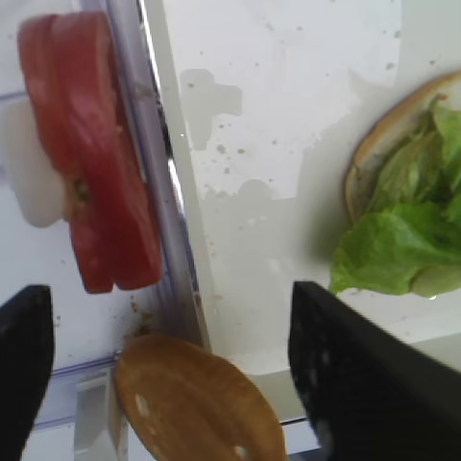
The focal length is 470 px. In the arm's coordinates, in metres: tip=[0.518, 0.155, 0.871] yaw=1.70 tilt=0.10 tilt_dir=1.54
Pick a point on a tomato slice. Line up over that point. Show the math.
Tomato slice: at (66, 52)
Going straight down, the gripper lands at: (162, 259)
Offset right in the image ≈ -0.025 m
Offset up in the image ≈ 0.062 m
Image right, in the arm's axes = (cos(yaw), sin(yaw)) = (cos(1.70), sin(1.70)) = (-0.129, 0.992)
Image up, in the arm's axes = (-sin(yaw), cos(yaw)) = (-0.992, -0.129)
Move = offset right × image right + offset up × image up = -0.025 × (-0.129, 0.992) + 0.062 × (-0.992, -0.129) = (-0.058, -0.033) m
New position = tip + move = (0.518, 0.155) + (-0.058, -0.033) = (0.460, 0.122) m
Distance to move = √((-0.058)² + (-0.033)²) = 0.067 m
Lined up before the move (within 0.02 m)? 0.067 ≥ 0.02, so no
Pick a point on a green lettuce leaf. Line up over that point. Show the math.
Green lettuce leaf: at (412, 242)
Going straight down, the gripper lands at: (162, 259)
Offset right in the image ≈ 0.094 m
Offset up in the image ≈ -0.006 m (as if seen from straight overhead; perspective puts the point's pixel above the landing spot)
Image right, in the arm's axes = (cos(yaw), sin(yaw)) = (cos(1.70), sin(1.70)) = (-0.129, 0.992)
Image up, in the arm's axes = (-sin(yaw), cos(yaw)) = (-0.992, -0.129)
Move = offset right × image right + offset up × image up = 0.094 × (-0.129, 0.992) + (-0.006) × (-0.992, -0.129) = (-0.006, 0.094) m
New position = tip + move = (0.518, 0.155) + (-0.006, 0.094) = (0.512, 0.249) m
Distance to move = √((-0.006)² + 0.094²) = 0.094 m
Lined up before the move (within 0.02 m)? 0.094 ≥ 0.02, so no
